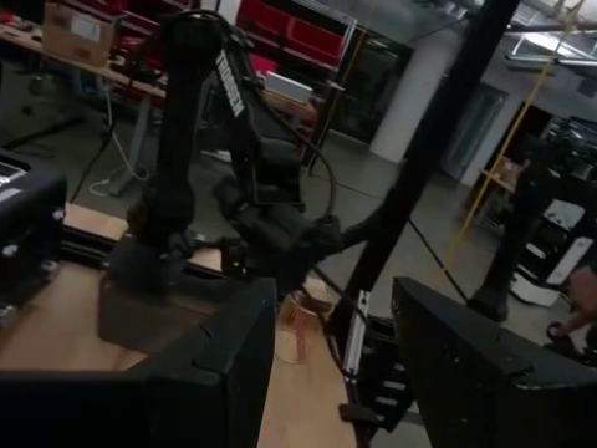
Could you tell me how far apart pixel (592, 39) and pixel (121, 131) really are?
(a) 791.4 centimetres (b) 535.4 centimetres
(b) 535.4 centimetres
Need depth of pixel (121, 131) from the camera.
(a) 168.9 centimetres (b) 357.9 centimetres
(b) 357.9 centimetres
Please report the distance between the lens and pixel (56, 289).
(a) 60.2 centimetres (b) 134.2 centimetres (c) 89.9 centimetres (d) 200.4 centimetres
(a) 60.2 centimetres
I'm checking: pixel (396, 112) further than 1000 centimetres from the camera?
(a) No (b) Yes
(a) No
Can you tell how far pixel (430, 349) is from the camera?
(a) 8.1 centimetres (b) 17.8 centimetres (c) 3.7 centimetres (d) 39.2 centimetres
(a) 8.1 centimetres
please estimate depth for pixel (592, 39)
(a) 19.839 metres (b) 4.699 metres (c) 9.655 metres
(b) 4.699 metres
